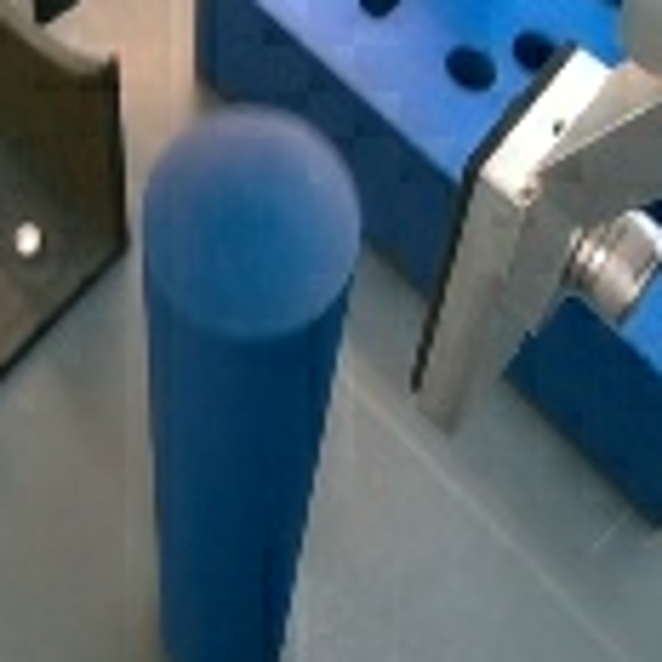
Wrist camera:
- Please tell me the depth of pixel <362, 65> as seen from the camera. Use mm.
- 326 mm.
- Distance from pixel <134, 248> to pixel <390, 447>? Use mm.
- 114 mm.
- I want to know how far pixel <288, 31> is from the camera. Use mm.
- 332 mm.
